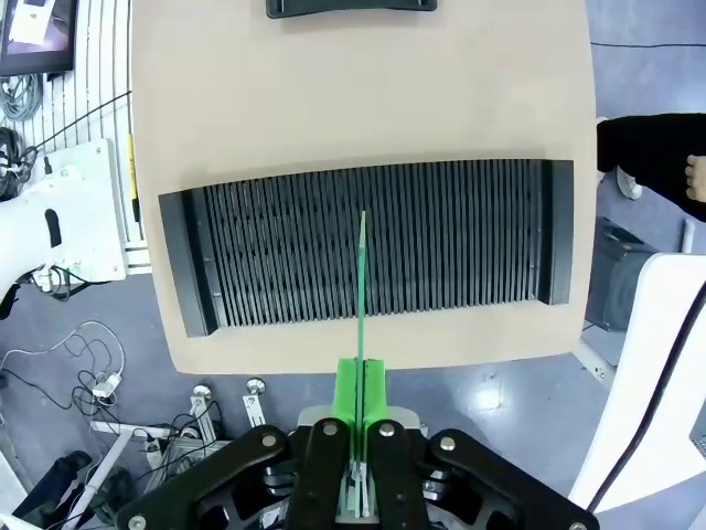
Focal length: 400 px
### Find out if the rack at (276, 244) is farther than 99 cm from the camera
Write 1 for yes and 0 for no.
0

### From the camera, how far is the spot at pixel (44, 321)? Use centimeters.
148.0 cm.

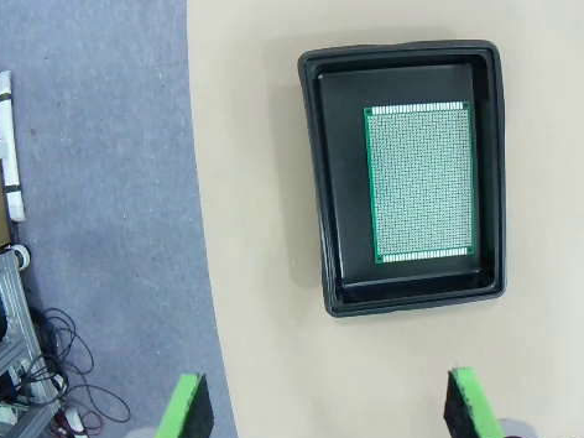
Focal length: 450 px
### Find out if the shallow black plastic tray at (322, 183) is farther than 10 cm from the camera
Write 1 for yes and 0 for no.
1

### From the camera, how far is the spot at pixel (566, 57)? Use centimeters.
29.2 cm.

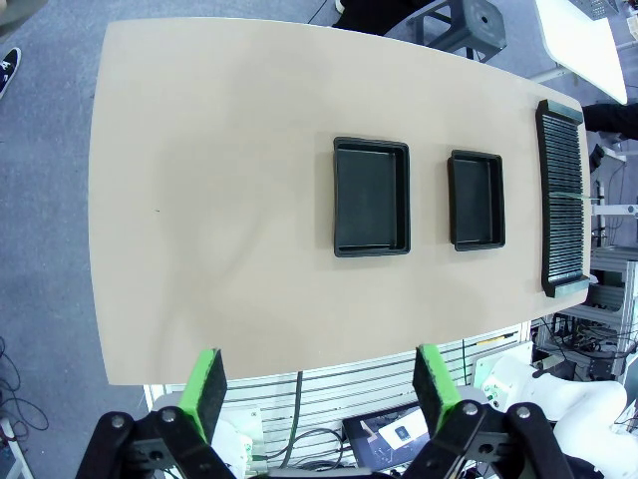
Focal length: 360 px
### Find out if the long black rack at (560, 200) is farther than 30 cm from the camera
Write 1 for yes and 0 for no.
1

### From the camera, how far is the spot at pixel (155, 225)? Use centimeters.
49.7 cm.

